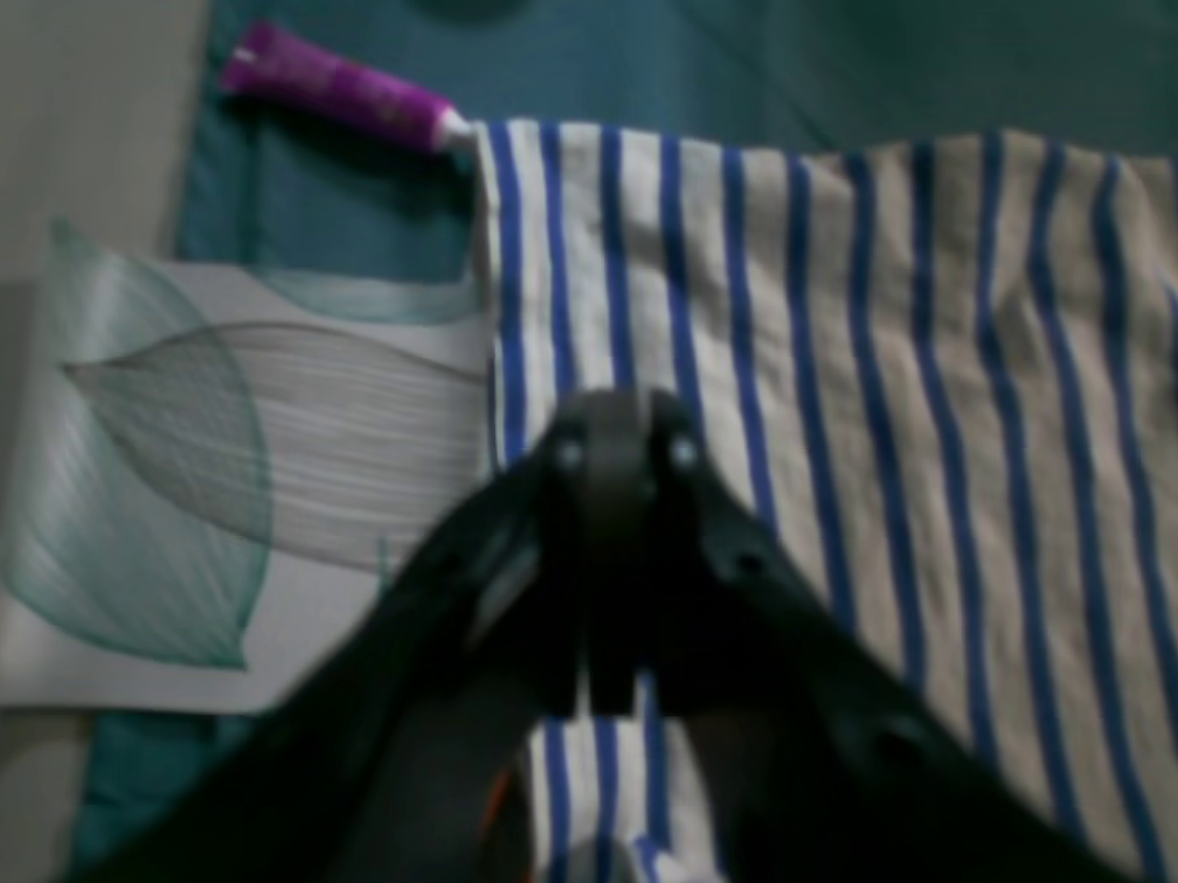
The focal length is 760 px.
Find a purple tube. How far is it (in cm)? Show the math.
Location: (342, 98)
Opposite edges: (233, 53), (464, 126)
Span in the image = √((464 − 233)² + (126 − 53)²) = 242 px
Physical span ≈ 7.4 cm
Distance from the camera = focal length × physical span ÷ span in the image = 760 × 7.4 ÷ 242 = 23.2 cm
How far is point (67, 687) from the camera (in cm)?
19.0
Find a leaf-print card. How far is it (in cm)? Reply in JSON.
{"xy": [241, 477], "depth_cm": 20.4}
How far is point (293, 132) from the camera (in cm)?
22.5
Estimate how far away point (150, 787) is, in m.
0.19
